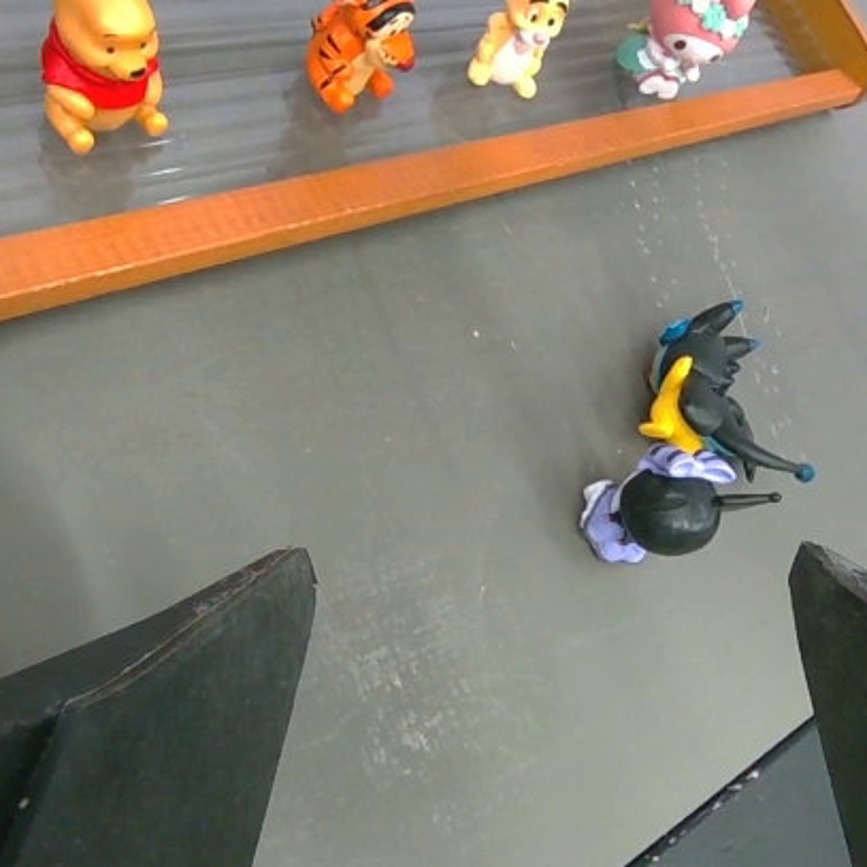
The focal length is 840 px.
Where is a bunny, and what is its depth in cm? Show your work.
Position in the image: (520, 33)
Endpoints: (505, 12), (556, 34)
Apparent span = √((556 − 505)² + (34 − 12)²) = 56 px
Real span ≈ 2.1 cm
Distance from the camera = focal length × real span ÷ apparent span = 840 × 2.1 ÷ 56 = 31.5 cm
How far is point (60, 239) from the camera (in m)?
0.222
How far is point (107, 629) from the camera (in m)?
0.220
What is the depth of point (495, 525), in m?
0.292
